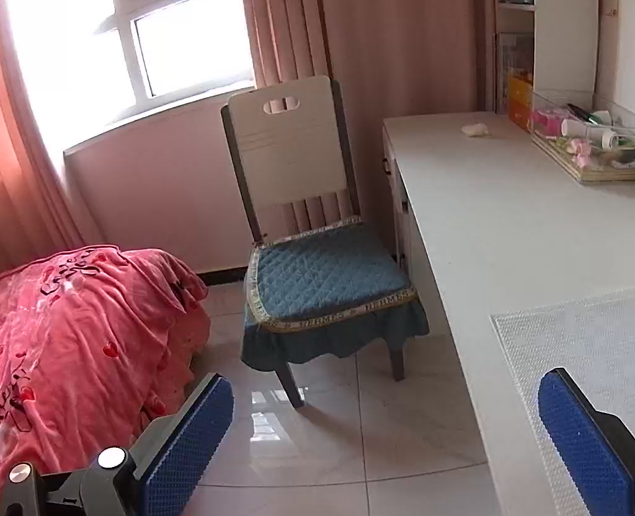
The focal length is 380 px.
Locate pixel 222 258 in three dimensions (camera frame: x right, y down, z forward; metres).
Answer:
(-0.418, 0.002, 1.664)

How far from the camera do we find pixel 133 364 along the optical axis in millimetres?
863

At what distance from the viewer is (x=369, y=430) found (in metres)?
0.977

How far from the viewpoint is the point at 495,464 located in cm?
29.1

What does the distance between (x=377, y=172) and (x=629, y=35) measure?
91.2cm

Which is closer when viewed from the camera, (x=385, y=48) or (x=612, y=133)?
(x=612, y=133)

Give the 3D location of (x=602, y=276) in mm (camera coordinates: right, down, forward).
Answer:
(408, 24, 450)

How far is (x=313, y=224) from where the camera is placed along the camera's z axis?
1.378 m

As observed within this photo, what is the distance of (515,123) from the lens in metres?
0.985

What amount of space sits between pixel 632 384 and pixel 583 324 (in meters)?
0.106

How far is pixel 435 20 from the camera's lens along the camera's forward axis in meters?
1.006

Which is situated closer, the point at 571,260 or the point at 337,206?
the point at 571,260

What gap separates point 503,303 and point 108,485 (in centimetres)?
48.4

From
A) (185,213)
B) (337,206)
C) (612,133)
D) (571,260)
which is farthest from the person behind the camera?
(185,213)

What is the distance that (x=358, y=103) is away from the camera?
1.175 meters

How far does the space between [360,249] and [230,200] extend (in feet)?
2.221

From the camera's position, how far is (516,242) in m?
0.550

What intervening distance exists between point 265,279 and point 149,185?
0.772 meters

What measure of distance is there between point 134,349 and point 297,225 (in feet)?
2.350

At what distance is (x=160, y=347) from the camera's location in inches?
38.73

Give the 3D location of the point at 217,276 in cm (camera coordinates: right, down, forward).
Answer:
(-44.7, 8.1, 169.6)

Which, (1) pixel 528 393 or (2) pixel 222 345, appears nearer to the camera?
(1) pixel 528 393

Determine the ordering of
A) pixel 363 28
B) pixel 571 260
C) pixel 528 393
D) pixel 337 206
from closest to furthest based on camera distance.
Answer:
pixel 528 393 → pixel 571 260 → pixel 363 28 → pixel 337 206
